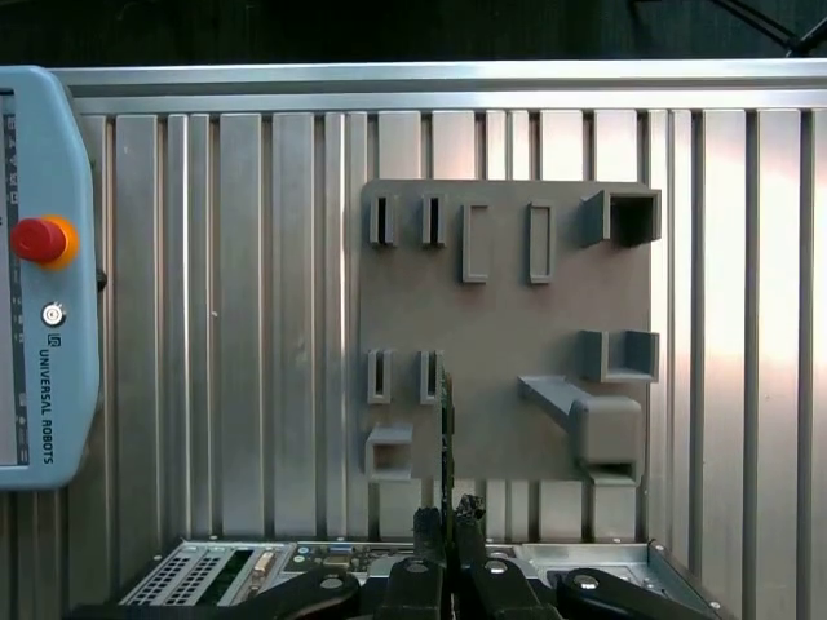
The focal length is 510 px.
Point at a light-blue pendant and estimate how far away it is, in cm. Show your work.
Location: (47, 283)
Endpoints: (50, 72), (50, 488)
Span in the image = 488 - 72 = 416 px
Actual span ≈ 28.8 cm
Distance from the camera = focal length * actual span / span in the image = 510 * 28.8 / 416 = 35.3 cm
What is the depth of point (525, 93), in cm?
37.4
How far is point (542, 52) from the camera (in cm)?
114.9
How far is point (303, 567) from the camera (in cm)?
33.0
